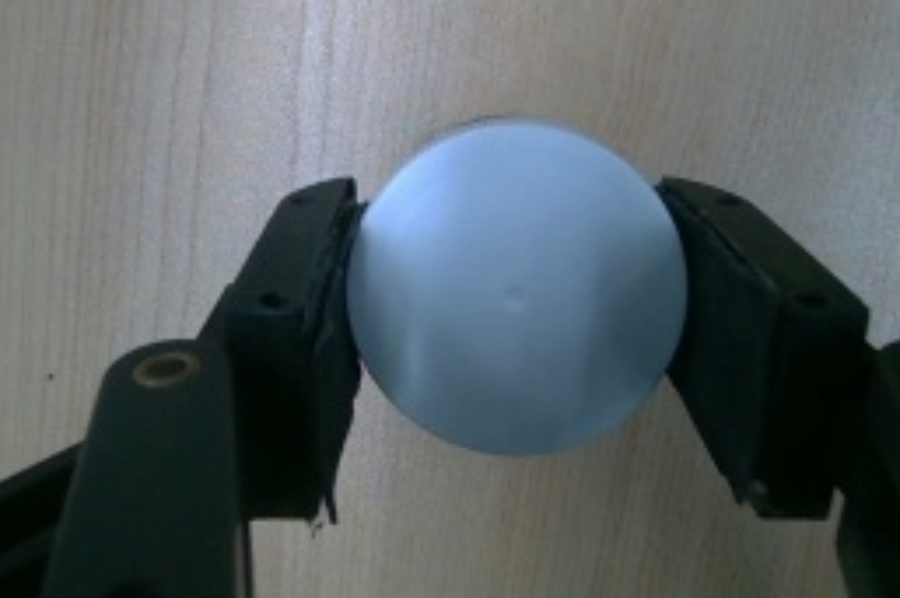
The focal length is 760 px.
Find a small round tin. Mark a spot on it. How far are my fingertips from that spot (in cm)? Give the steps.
Where the fingertips would meet: at (492, 246), depth ≈ 11.4 cm
Small round tin: at (516, 316), depth ≈ 8.6 cm
Forward = object depth - fingertip depth = 8.6 - 11.4 = -2.8 cm
Right of the fingertips ≈ 0.0 cm
Down from the fingertips ≈ 0.6 cm
Distance = √(forward² + right² + down²) = √((-2.8)² + 0.0² + 0.6²) = 2.9 cm
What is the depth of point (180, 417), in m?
0.063
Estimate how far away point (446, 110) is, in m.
0.140
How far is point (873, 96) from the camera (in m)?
0.135
